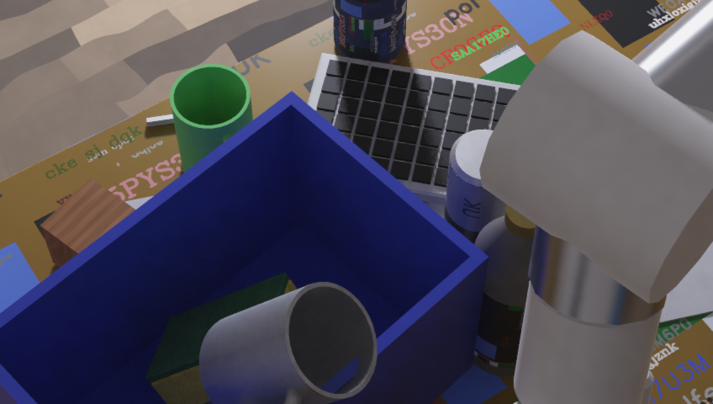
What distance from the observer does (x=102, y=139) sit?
1.26 meters

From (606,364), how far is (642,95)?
0.14 m

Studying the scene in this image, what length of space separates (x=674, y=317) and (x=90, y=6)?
126.9cm

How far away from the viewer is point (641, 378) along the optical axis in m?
0.75

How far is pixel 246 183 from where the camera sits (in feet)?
3.59

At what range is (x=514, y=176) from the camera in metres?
0.69

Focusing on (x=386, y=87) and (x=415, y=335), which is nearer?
(x=415, y=335)

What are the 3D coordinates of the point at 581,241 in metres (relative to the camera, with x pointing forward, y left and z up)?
(0.685, -0.107, -0.019)

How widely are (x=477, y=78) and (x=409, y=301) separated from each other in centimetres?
24.7

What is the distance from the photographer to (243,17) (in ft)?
7.11

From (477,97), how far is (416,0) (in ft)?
0.45

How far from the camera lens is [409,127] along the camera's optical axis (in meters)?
1.25

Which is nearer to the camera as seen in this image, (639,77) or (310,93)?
(639,77)

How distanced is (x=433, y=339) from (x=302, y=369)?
97 millimetres

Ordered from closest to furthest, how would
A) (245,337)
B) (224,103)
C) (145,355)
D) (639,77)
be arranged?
1. (639,77)
2. (245,337)
3. (145,355)
4. (224,103)

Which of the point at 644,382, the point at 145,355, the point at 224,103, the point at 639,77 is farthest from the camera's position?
the point at 224,103

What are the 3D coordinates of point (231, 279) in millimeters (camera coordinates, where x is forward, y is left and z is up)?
(1180, 102, -64)

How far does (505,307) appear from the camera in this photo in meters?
1.04

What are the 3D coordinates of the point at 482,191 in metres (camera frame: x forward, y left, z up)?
(1.081, -0.094, 0.008)

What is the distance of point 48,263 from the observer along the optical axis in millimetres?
1194

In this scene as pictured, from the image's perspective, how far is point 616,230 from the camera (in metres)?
0.67

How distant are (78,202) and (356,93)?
26.5 centimetres
